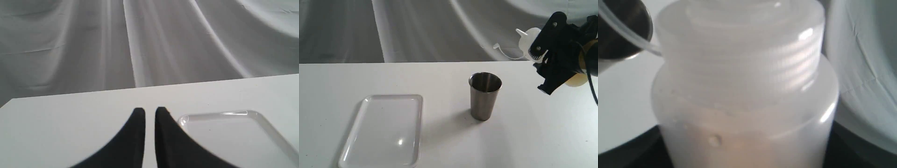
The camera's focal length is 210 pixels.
What's the z-distance of the spot at pixel (639, 98) from the camera, in inches? No need to be exact. Format: JSON
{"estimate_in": 12}

How far does the spot at pixel (620, 123) sit from the spot at pixel (615, 45), in inches? No need to be exact. Format: JSON
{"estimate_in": 5}

Depth of the spot at pixel (640, 107) minus depth of the spot at pixel (615, 45), in inches? No need to be exact. Format: JSON
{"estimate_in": 3}

